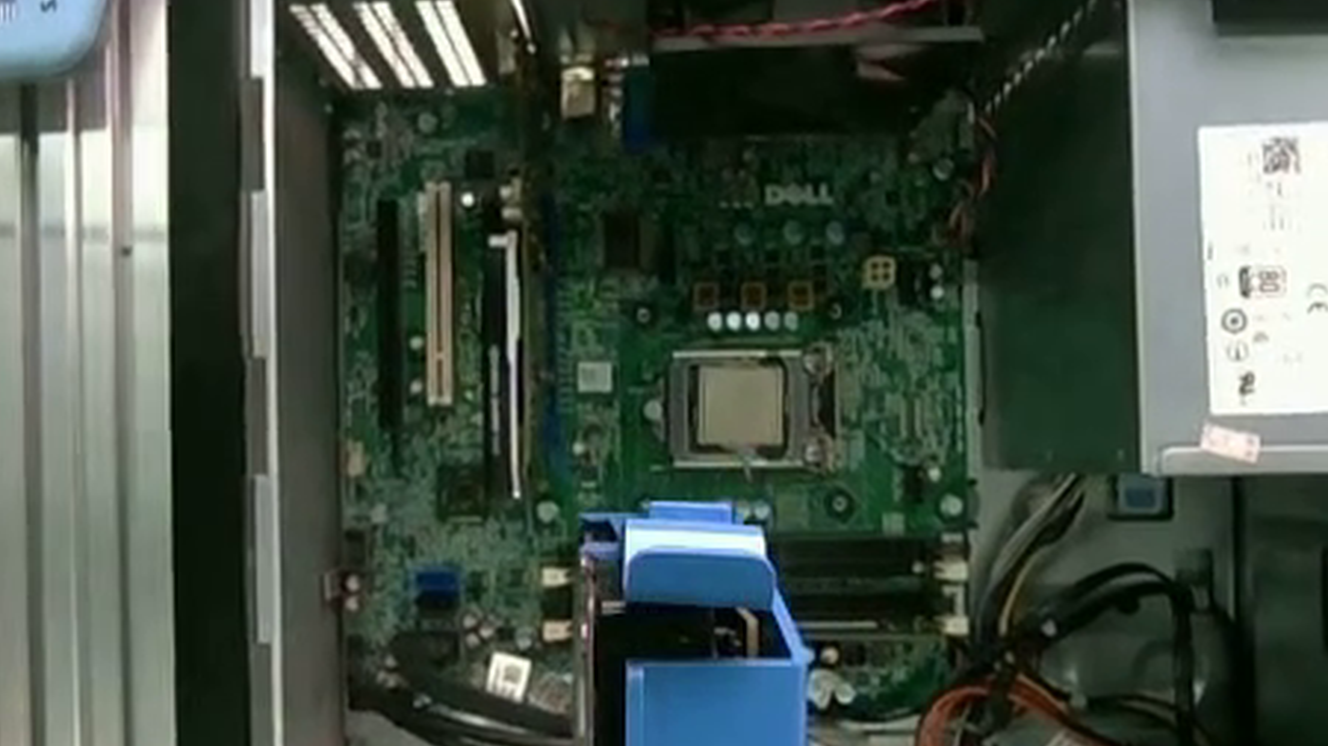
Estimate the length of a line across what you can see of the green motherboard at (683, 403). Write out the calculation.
Real size ≈ 24.4 cm
Opposite edges: (344, 394), (970, 412)
Size in pixels = √((970 − 344)² + (412 − 394)²) = 626 px
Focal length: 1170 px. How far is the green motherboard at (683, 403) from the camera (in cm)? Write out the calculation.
Depth = focal length × real size ÷ size in pixels = 1170 × 24.4 ÷ 626 = 45.6 cm
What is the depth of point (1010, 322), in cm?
42.4
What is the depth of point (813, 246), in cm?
45.5
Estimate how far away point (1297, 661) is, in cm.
40.9
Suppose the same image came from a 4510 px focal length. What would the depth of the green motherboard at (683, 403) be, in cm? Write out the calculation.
Depth = focal length × real size ÷ size in pixels = 4510 × 24.4 ÷ 626 = 175.8 cm
